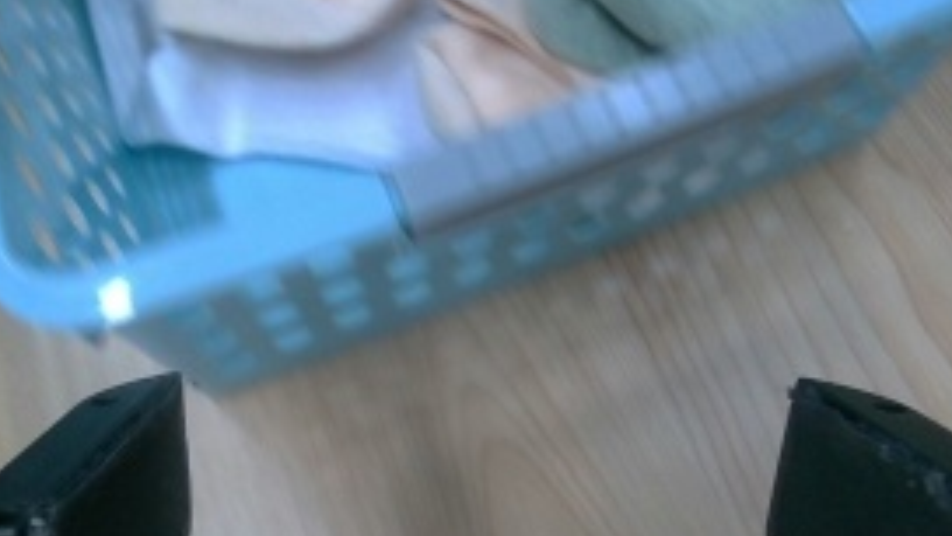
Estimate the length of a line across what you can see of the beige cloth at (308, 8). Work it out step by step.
Actual span ≈ 6.7 cm
Edge pixels: (155, 8), (404, 8)
Span in the image = 404 - 155 = 249 px
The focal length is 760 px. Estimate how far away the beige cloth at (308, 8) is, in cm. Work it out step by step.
Distance = focal length × actual span / span in the image = 760 × 6.7 / 249 = 20.4 cm
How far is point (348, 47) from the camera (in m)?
0.20
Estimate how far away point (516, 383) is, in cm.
19.4
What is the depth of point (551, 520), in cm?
18.4
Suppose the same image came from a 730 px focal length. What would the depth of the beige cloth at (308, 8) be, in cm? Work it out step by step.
Distance = focal length × actual span / span in the image = 730 × 6.7 / 249 = 19.6 cm
